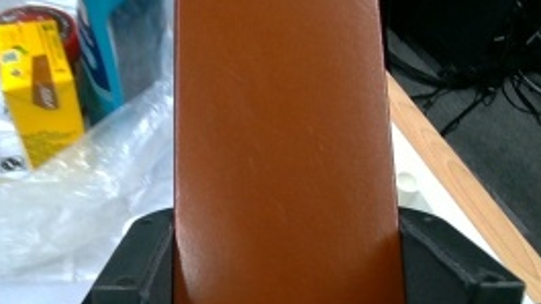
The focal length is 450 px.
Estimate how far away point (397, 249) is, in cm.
8.7
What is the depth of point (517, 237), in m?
0.41
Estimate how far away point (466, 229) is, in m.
0.39
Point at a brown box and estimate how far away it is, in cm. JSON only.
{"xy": [284, 211], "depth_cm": 8.8}
